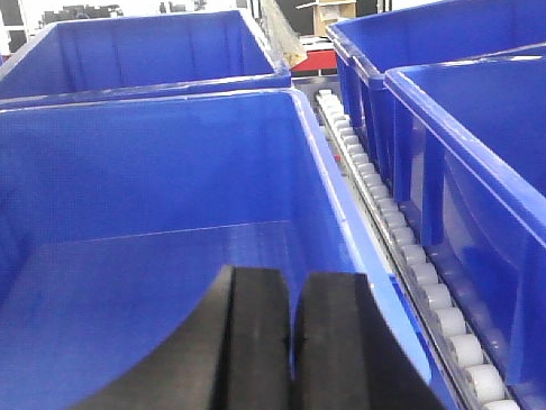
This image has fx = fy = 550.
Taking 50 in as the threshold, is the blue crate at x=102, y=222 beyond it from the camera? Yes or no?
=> no
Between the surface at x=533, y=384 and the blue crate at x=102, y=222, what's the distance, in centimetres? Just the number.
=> 44.8
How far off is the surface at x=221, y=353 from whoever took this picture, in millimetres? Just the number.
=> 87
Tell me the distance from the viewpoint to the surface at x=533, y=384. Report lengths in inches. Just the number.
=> 15.0
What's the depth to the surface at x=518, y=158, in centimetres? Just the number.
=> 67.4
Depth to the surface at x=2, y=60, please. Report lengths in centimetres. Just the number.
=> 100.6
